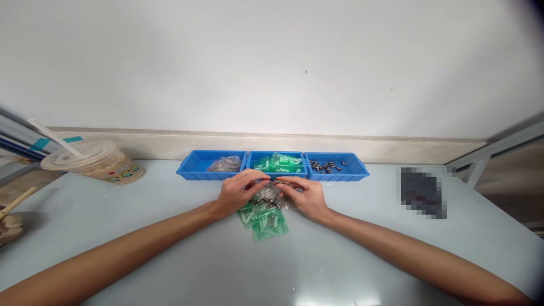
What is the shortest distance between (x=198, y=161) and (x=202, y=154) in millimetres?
27

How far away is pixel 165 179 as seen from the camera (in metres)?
0.387

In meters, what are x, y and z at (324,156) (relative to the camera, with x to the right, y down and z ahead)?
(0.135, 0.019, 0.388)

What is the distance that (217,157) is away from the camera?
0.379 metres

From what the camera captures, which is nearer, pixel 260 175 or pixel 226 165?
pixel 260 175

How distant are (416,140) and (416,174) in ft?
0.560

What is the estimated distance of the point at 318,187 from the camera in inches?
9.73

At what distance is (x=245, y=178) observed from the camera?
0.235 metres

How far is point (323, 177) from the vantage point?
13.47 inches

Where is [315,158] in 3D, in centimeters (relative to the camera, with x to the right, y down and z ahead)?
(11.1, 2.9, 39.6)

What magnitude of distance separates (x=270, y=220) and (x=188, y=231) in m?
0.144

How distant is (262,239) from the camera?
239 mm

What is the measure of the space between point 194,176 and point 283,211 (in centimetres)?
23.3

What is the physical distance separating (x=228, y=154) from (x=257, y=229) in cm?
24.2

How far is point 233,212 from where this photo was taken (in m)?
0.257

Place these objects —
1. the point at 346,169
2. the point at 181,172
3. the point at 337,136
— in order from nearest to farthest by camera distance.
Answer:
the point at 181,172, the point at 337,136, the point at 346,169

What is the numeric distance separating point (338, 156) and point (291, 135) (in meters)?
0.170

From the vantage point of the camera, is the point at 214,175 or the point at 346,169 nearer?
the point at 214,175

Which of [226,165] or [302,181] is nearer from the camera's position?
[302,181]

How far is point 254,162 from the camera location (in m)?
0.389

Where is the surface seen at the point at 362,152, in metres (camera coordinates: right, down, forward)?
(0.250, 0.005, 0.392)

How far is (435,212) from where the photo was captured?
28.9cm

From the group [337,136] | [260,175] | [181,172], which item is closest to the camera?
[260,175]
